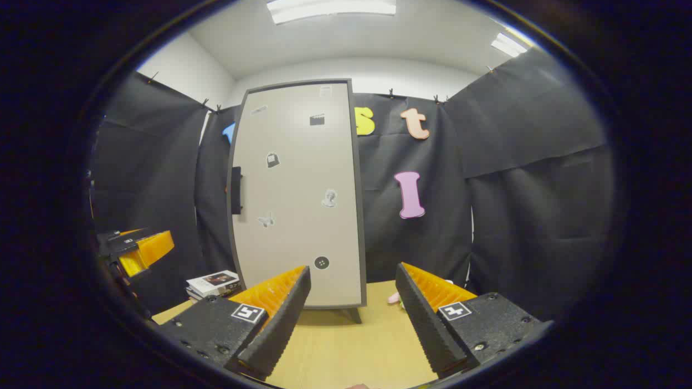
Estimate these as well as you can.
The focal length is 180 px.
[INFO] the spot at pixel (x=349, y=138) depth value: 0.469 m
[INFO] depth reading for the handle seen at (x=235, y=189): 0.444 m
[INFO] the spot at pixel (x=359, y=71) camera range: 1.353 m
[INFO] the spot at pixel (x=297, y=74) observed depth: 1.423 m
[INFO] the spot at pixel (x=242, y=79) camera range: 1.374 m
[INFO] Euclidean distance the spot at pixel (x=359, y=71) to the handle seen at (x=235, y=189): 1.681 m
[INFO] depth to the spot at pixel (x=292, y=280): 0.126 m
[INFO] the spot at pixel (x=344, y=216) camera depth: 0.449 m
